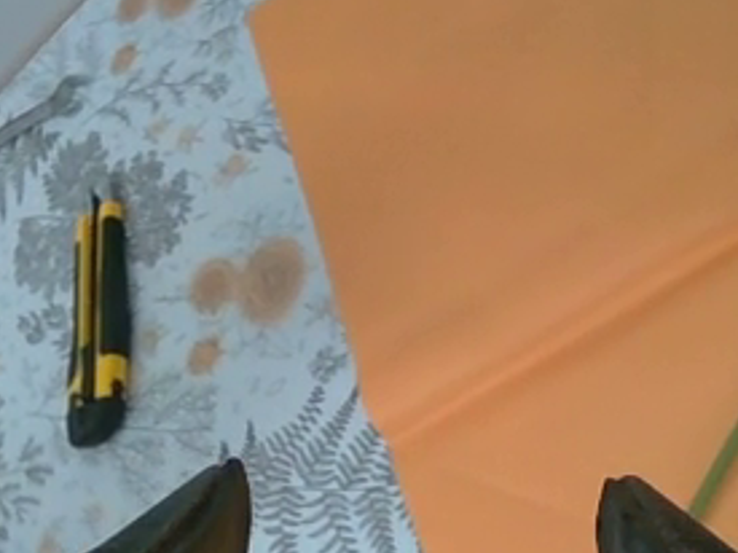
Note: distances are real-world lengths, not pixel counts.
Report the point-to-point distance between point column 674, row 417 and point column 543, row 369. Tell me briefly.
Just about 6.2 centimetres.
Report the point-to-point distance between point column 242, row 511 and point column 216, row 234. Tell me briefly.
Just about 44.2 centimetres.
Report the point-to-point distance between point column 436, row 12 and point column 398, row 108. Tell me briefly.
Just about 5.2 centimetres.
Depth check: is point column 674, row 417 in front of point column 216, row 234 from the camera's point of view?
yep
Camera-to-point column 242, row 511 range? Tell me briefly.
It's roughly 14.6 centimetres from the lens.
